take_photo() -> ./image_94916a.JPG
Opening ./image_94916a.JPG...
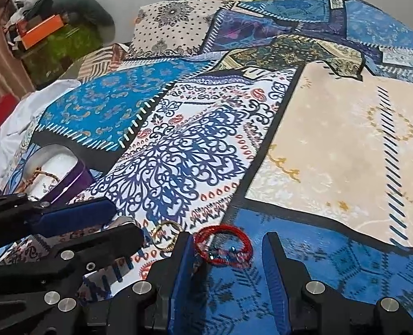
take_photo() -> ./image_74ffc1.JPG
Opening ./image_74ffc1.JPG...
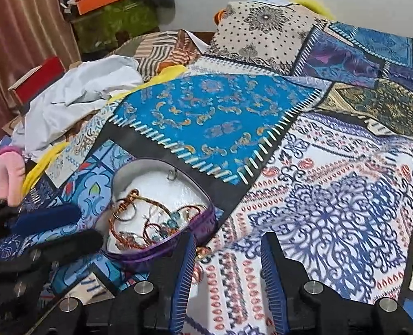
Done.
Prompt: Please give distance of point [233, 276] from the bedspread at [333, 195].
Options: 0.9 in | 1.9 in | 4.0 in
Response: 4.0 in

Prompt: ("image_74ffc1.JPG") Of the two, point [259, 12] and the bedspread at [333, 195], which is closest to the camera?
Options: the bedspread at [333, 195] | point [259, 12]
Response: the bedspread at [333, 195]

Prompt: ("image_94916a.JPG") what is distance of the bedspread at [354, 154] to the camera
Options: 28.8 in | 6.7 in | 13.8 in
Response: 6.7 in

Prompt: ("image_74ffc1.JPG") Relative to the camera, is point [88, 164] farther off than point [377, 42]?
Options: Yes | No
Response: No

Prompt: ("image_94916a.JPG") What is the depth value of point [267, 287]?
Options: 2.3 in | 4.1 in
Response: 4.1 in

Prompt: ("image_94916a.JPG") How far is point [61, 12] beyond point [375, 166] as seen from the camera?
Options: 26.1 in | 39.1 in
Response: 39.1 in

